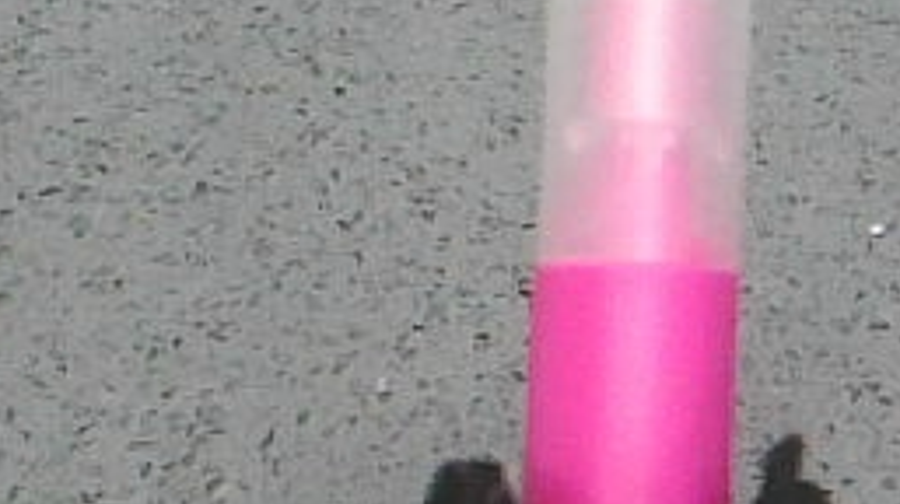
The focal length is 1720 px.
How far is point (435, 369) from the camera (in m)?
0.28
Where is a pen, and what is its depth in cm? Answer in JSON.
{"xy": [628, 390], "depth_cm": 11.0}
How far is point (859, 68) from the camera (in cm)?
34.1
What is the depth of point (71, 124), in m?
0.32
